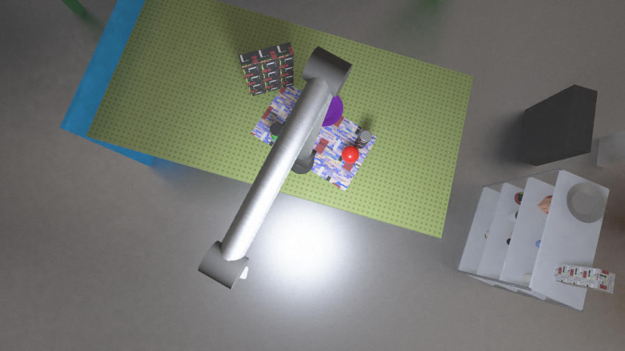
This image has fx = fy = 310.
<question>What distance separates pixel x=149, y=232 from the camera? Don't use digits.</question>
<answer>seven feet</answer>
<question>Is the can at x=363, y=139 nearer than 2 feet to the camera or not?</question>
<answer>no</answer>
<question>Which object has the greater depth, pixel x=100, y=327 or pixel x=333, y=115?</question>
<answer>pixel x=100, y=327</answer>
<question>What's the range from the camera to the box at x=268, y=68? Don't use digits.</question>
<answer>four feet</answer>
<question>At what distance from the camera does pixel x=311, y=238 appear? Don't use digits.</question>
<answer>seven feet</answer>
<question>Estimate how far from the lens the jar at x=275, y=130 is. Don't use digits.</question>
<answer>four feet</answer>
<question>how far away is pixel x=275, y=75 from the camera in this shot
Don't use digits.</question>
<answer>four feet</answer>
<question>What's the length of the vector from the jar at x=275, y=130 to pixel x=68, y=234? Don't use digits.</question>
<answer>five feet</answer>
